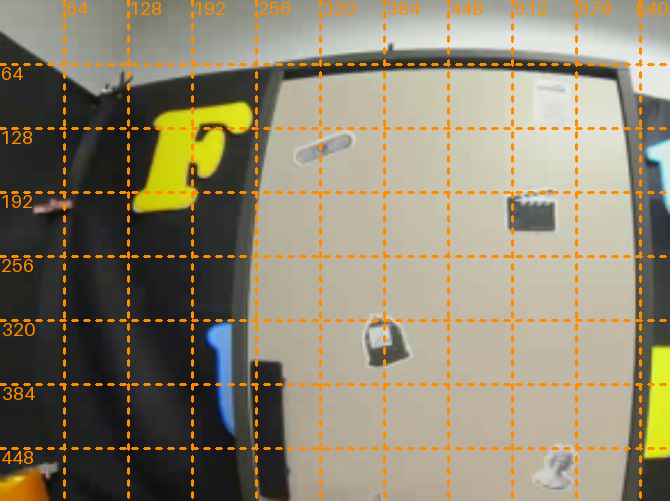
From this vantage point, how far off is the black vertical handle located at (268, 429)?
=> 340 mm
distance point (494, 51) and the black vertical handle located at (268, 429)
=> 444 mm
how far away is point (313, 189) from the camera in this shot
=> 389 mm
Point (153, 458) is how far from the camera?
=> 811 mm
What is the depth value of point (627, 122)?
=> 324 mm
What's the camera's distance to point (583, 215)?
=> 318 mm
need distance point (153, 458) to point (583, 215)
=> 937 mm
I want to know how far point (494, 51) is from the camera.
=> 386 mm
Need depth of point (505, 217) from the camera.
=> 337 mm
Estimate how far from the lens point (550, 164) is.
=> 337 mm
